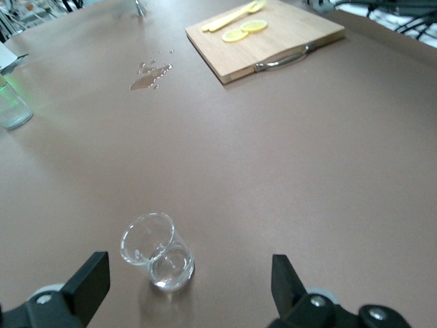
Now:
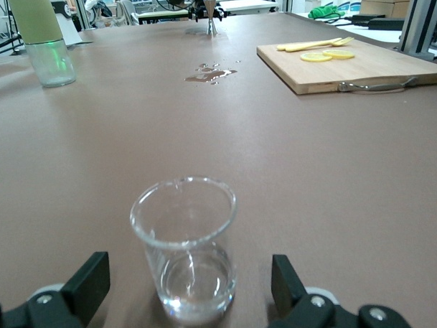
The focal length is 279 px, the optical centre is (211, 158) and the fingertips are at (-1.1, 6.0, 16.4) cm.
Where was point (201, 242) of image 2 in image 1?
[168, 246]
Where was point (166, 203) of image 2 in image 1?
[141, 232]
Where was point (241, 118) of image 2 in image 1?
[184, 123]
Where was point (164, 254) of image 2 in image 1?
[148, 263]
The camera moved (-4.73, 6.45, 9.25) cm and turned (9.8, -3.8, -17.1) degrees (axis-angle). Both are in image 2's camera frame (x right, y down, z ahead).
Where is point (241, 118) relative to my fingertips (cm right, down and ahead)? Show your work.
In image 1: (184, 123)
Lens distortion: small
With the camera's turn undone = (184, 123) rotated by (-9.8, 3.8, 17.1) degrees = (207, 167)
Disparity in y = 167 − 118 = 49 px
Pixels from centre = 167 − 158 = 9 px
Depth = (focal length × move down − pixels from centre × move ahead) / disparity = (279 × 6.45 − 9 × 9.25) / 49 = (1799.55 − 83.25) / 49 = 1716.3 / 49 = 35.0 cm
Right of the camera = (x − centre x) × depth / focal length = (241 − 211) × 35.0 / 279 = 3.8 cm
Down from the camera = (y − centre y) × depth / focal length = (118 − 158) × 35.0 / 279 = -5.0 cm
Offset = (right, down, depth) − fingertips = (3.8, -5.0, 35.0) − (-1.1, 6.0, 16.4) = (4.9, -11.0, 18.6) cm
Would closing now pinch that exact spot? no
